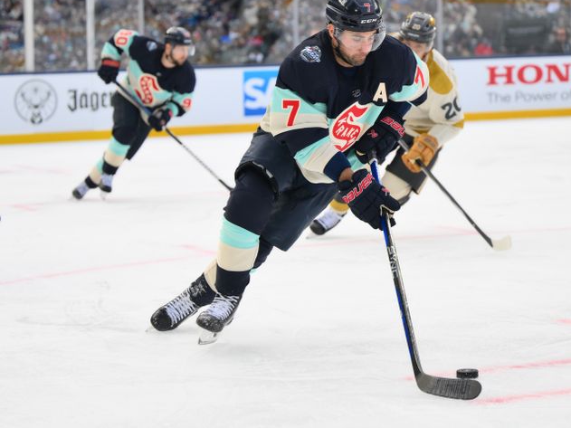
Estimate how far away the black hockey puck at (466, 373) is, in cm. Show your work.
Edges: (456, 373), (478, 373)
Actual span: about 5.6 cm
Span in the image = 478 - 456 = 22 px
Focal length: about 2110 px
Depth = focal length * actual span / span in the image = 2110 * 5.6 / 22 = 537.1 cm
